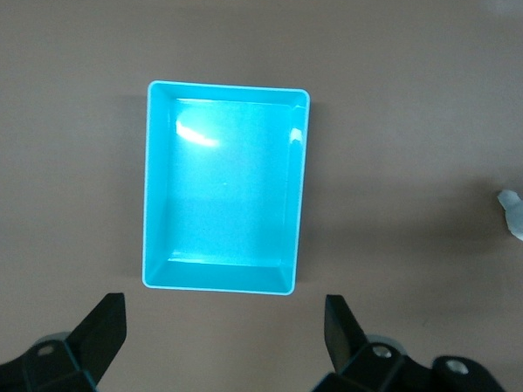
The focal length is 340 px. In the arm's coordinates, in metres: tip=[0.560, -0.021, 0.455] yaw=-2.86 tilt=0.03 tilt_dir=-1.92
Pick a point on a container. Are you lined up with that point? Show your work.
Container: pixel (227, 87)
Spot straight below the gripper: (237, 203)
Gap right in the image ≈ -0.009 m
Gap up in the image ≈ 0.186 m
Image right, in the arm's axes = (cos(yaw), sin(yaw)) = (cos(-2.86), sin(-2.86)) = (-0.961, -0.278)
Image up, in the arm's axes = (-sin(yaw), cos(yaw)) = (0.278, -0.961)
Move = gap right × image right + gap up × image up = -0.009 × (-0.961, -0.278) + 0.186 × (0.278, -0.961) = (0.060, -0.176) m
New position = tip + move = (0.560, -0.021) + (0.060, -0.176) = (0.620, -0.197) m
Distance to move = √(0.060² + (-0.176)²) = 0.186 m
Lined up (within 0.02 m)? 0.186 ≥ 0.02, so no
